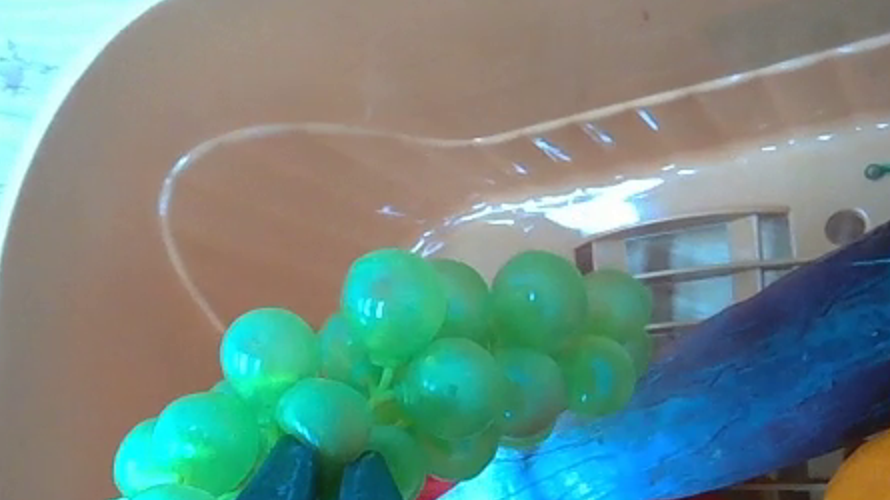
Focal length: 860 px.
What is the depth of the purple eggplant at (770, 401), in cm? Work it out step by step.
True size ≈ 4.0 cm
Edge pixels: (729, 309), (798, 462)
Size in the image = √((798 - 729)² + (462 - 309)²) = 168 px
Depth = focal length · true size / size in the image = 860 · 4.0 / 168 = 20.5 cm
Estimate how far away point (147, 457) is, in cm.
14.2
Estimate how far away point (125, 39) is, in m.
0.205
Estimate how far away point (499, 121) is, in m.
0.254
